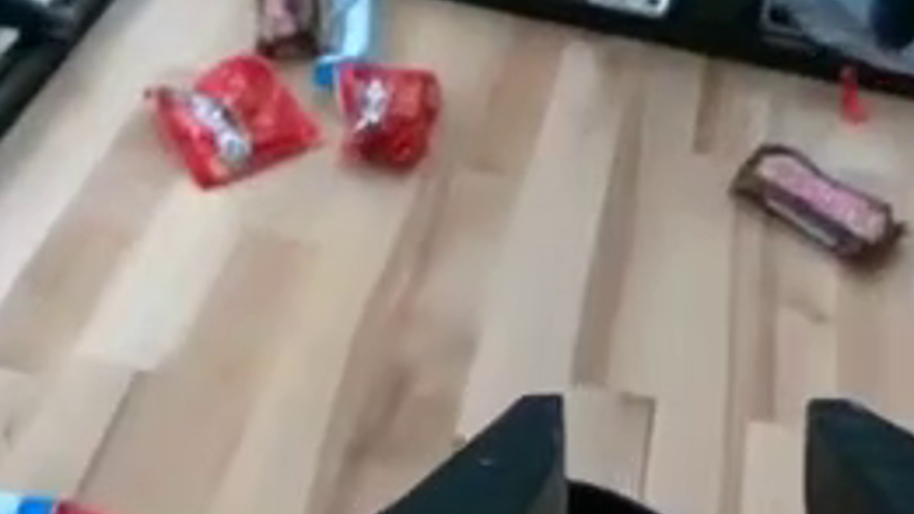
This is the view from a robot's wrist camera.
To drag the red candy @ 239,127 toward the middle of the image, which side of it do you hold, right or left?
right
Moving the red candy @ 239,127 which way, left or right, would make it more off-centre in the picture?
left
